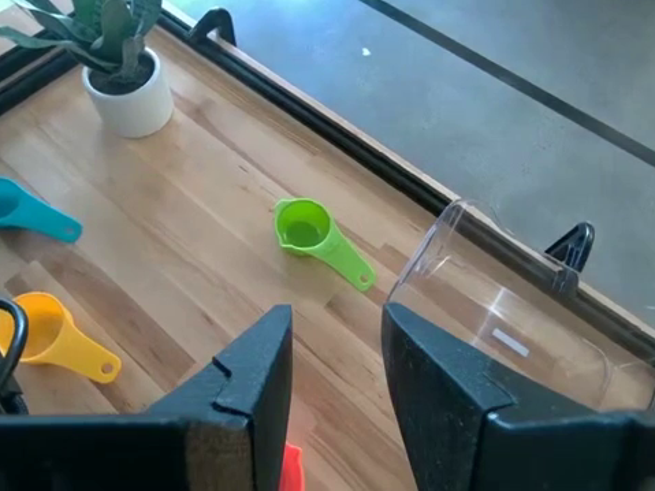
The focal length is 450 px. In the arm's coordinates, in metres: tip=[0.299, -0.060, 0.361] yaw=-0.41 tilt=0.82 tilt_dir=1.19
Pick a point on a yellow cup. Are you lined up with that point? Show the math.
Yellow cup: pixel (59, 346)
Where the gripper would land if it went straight down: (320, 431)
Gap right in the image ≈ -0.258 m
Gap up in the image ≈ 0.072 m
Image right, in the arm's axes = (cos(yaw), sin(yaw)) = (cos(-0.41), sin(-0.41)) = (0.917, -0.399)
Image up, in the arm's axes = (-sin(yaw), cos(yaw)) = (0.399, 0.917)
Move = gap right · image right + gap up · image up = -0.258 · (0.917, -0.399) + 0.072 · (0.399, 0.917) = (-0.208, 0.169) m
Target = tip + move = (0.299, -0.060) + (-0.208, 0.169) = (0.091, 0.109) m
Length of the move = √((-0.208)² + 0.169²) = 0.268 m
Lined up (within 0.02 m)? 0.268 ≥ 0.02, so no
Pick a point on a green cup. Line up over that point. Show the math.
Green cup: pixel (308, 231)
Where the gripper would land if it went straight down: (320, 431)
Gap right in the image ≈ -0.012 m
Gap up in the image ≈ 0.223 m
Image right, in the arm's axes = (cos(yaw), sin(yaw)) = (cos(-0.41), sin(-0.41)) = (0.917, -0.399)
Image up, in the arm's axes = (-sin(yaw), cos(yaw)) = (0.399, 0.917)
Move = gap right · image right + gap up · image up = -0.012 · (0.917, -0.399) + 0.223 · (0.399, 0.917) = (0.078, 0.209) m
Target = tip + move = (0.299, -0.060) + (0.078, 0.209) = (0.377, 0.149) m
Length of the move = √(0.078² + 0.209²) = 0.223 m
Lined up already (within 0.02 m)? 0.223 ≥ 0.02, so no
